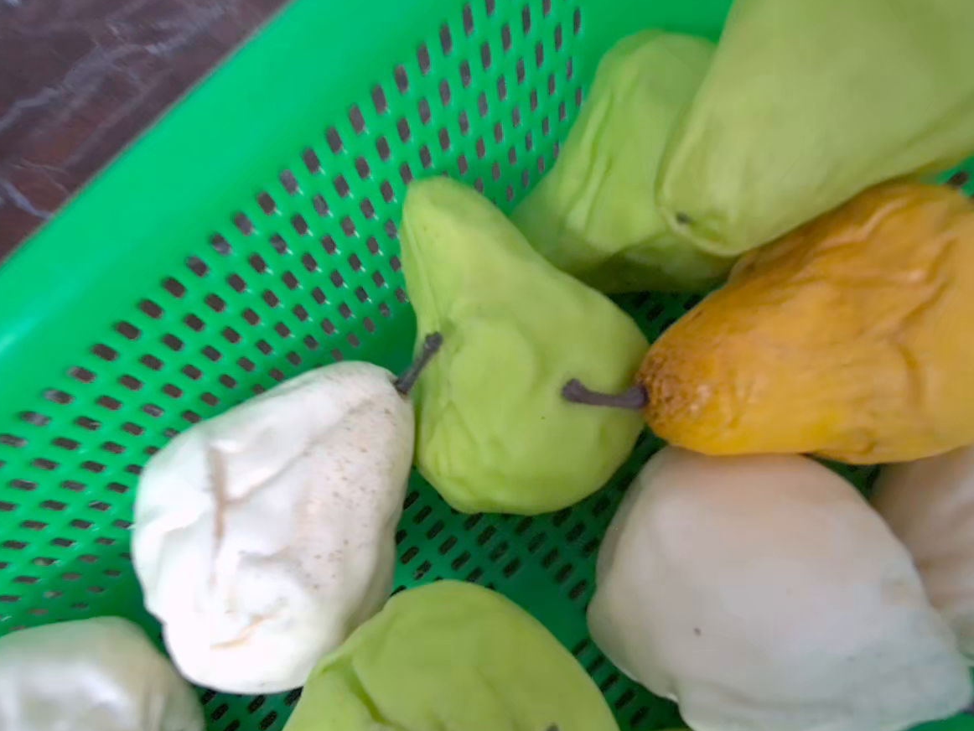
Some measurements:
Judging by the image, how wide do you think the green pear at 514,453 is? -> about 2.0 inches
How far does the green pear at 514,453 lie from the point of view of this shot? -> about 5.4 inches
